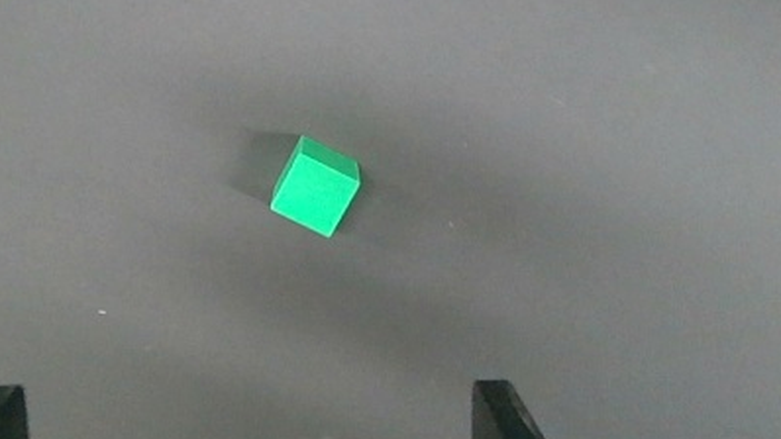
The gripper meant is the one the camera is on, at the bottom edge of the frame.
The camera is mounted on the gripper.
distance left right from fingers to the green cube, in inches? 0.8 to the right
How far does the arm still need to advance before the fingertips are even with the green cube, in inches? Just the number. 9.2
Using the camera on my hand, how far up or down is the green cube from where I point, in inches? 0.8 up
